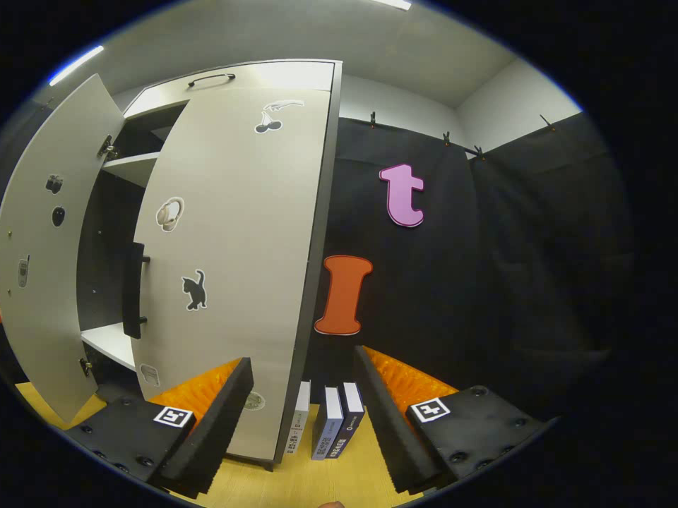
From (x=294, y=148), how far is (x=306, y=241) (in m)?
0.155

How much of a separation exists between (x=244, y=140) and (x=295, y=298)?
0.270 meters

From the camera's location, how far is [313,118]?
0.971ft

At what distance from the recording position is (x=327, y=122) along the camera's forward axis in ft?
0.993

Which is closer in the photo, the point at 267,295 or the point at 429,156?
the point at 267,295

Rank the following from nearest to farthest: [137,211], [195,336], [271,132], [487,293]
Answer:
[195,336] < [271,132] < [137,211] < [487,293]

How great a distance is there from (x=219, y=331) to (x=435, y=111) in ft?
6.281

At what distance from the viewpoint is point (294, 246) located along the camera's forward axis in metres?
0.270

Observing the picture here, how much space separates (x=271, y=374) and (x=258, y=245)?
0.197 meters

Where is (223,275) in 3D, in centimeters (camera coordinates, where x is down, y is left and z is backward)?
(3.0, 14.3, -25.2)

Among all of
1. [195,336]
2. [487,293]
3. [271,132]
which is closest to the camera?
[195,336]

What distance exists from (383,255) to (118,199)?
0.834 meters

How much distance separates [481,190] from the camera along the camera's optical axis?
2.762 feet

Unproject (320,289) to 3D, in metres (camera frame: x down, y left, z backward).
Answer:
(0.137, 0.062, -0.754)

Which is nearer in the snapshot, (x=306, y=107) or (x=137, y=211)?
(x=306, y=107)

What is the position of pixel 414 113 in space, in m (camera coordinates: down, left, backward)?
(-1.086, -0.579, -1.211)

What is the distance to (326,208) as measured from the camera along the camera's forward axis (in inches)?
11.29

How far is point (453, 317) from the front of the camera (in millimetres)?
782

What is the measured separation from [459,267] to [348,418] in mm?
709

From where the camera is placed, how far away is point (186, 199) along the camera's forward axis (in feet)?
0.828

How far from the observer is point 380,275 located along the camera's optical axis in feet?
2.571

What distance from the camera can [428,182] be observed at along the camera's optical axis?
85.4 centimetres
